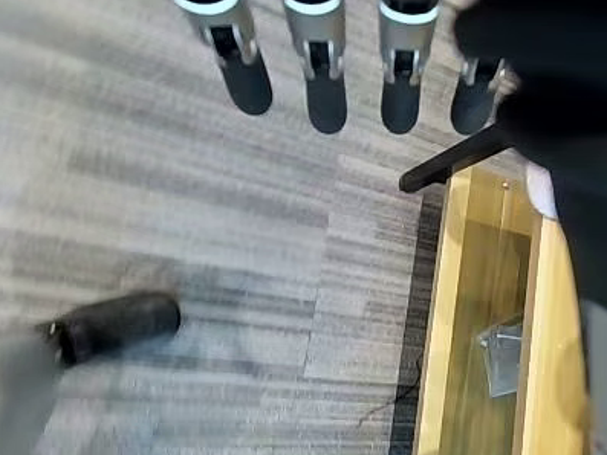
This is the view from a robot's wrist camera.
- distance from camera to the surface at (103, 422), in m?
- 0.581 metres
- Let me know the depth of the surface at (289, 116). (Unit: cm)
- 71.0 centimetres
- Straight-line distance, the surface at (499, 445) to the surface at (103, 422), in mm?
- 513 millimetres
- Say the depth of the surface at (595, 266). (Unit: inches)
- 3.5 inches
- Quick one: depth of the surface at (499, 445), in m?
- 0.621 metres
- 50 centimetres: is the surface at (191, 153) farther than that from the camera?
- yes
